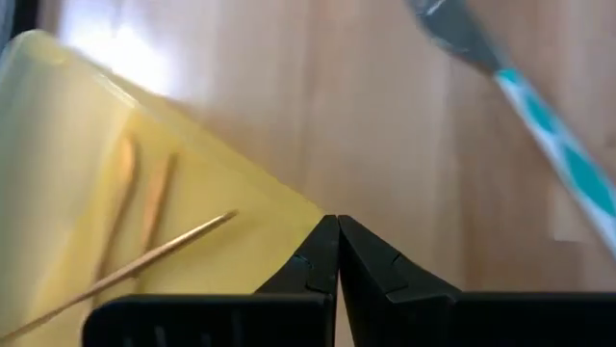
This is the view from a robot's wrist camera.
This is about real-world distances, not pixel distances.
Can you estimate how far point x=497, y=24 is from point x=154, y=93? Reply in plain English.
The direct distance between point x=154, y=93 and point x=497, y=24 works out to 7.9 inches.
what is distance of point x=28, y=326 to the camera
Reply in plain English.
From the viewpoint of this photo, point x=28, y=326 is 8.9 inches away.
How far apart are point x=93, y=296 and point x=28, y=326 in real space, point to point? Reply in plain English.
Straight-line distance, point x=93, y=296 to point x=28, y=326: 2.7 inches.
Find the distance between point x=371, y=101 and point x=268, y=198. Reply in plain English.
Taking depth into account, point x=371, y=101 and point x=268, y=198 are 2.9 inches apart.
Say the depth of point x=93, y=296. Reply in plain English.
The range from the camera to point x=93, y=296 is 8.2 inches.
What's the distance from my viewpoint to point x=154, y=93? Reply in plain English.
Point x=154, y=93 lies at roughly 8.2 inches from the camera.
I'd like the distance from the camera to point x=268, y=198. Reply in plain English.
From the lens, point x=268, y=198 is about 6.7 inches away.
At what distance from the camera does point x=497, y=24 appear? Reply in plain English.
In this image, the depth of point x=497, y=24 is roughly 5.5 inches.
